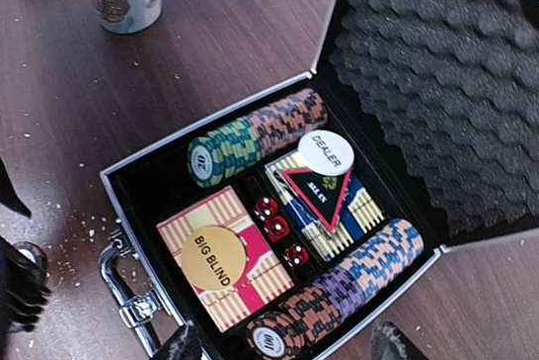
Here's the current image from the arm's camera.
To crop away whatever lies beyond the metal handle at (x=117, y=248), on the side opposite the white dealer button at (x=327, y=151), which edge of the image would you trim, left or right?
left
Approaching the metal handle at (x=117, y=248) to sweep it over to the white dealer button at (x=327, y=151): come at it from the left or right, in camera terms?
left
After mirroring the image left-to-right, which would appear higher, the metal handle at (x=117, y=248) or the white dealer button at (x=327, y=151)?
the white dealer button
